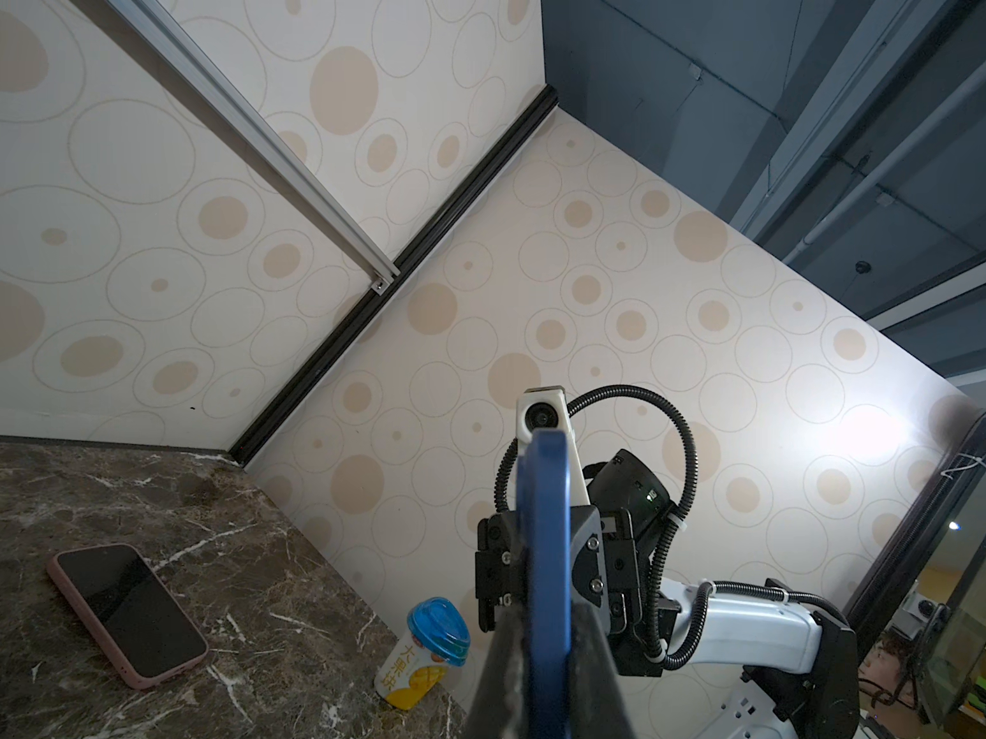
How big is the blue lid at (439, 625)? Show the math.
Actual span ≈ 8.9 cm
Opposite edges: (418, 604), (467, 653)
Span in pixels = √((467 − 418)² + (653 − 604)²) = 69 px
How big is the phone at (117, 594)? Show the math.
Actual span ≈ 15.1 cm
Opposite edges: (85, 548), (174, 674)
Span in pixels = √((174 − 85)² + (674 − 548)²) = 154 px
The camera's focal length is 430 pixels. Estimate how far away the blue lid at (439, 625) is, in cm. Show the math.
Depth = focal length × actual span ÷ span in pixels = 430 × 8.9 ÷ 69 = 55.5 cm
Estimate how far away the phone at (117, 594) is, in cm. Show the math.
Depth = focal length × actual span ÷ span in pixels = 430 × 15.1 ÷ 154 = 42.2 cm
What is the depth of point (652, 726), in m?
0.702
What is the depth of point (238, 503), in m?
0.667
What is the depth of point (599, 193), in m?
0.875
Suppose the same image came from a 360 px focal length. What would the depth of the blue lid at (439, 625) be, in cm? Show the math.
Depth = focal length × actual span ÷ span in pixels = 360 × 8.9 ÷ 69 = 46.4 cm
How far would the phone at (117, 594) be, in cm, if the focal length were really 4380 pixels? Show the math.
Depth = focal length × actual span ÷ span in pixels = 4380 × 15.1 ÷ 154 = 429.5 cm
